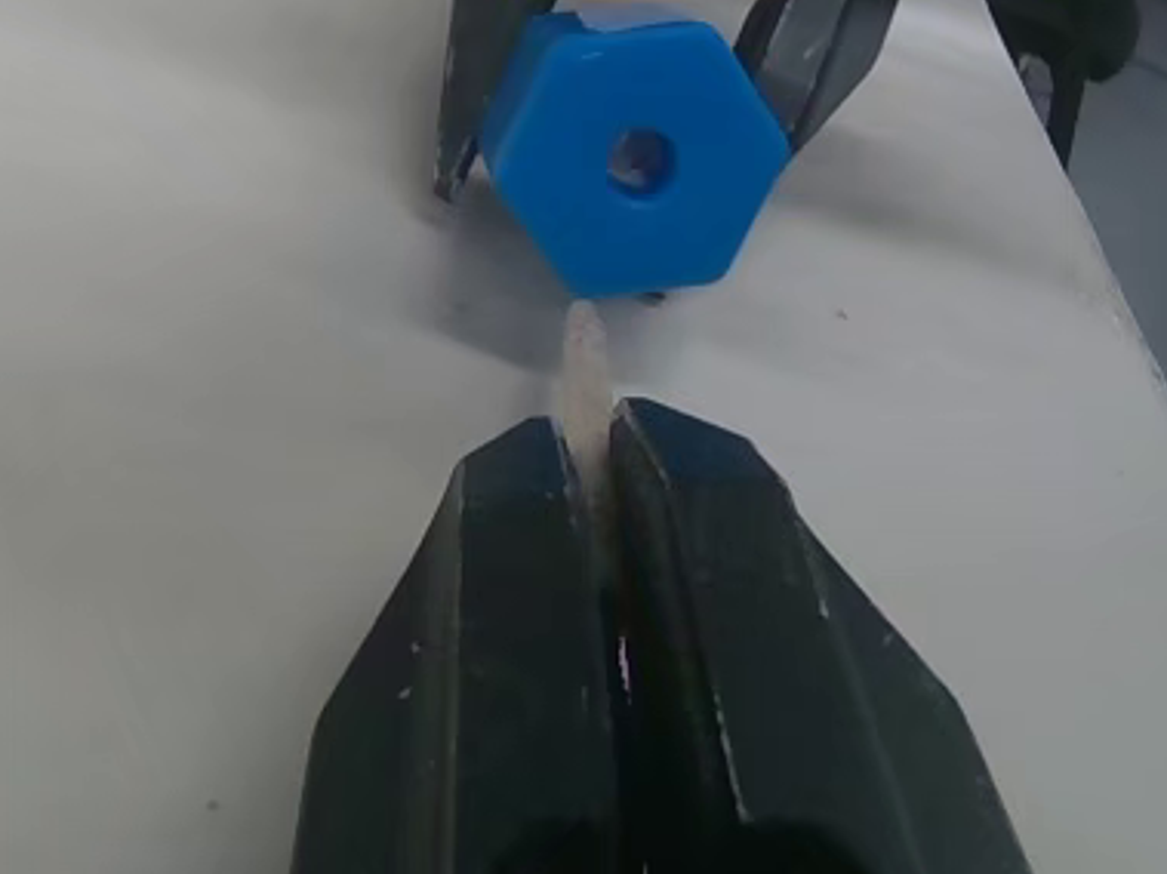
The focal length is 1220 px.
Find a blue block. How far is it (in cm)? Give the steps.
Location: (629, 143)
Edge pixels: (539, 16), (725, 272)
Size in the image = sqrt((725 - 539)**2 + (272 - 16)**2) = 316 px
Physical size ~ 3.7 cm
Distance from the camera = focal length * physical size / size in the image = 1220 * 3.7 / 316 = 14.3 cm
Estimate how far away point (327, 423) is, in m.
0.128
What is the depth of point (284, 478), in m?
0.121
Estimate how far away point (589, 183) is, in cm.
13.9
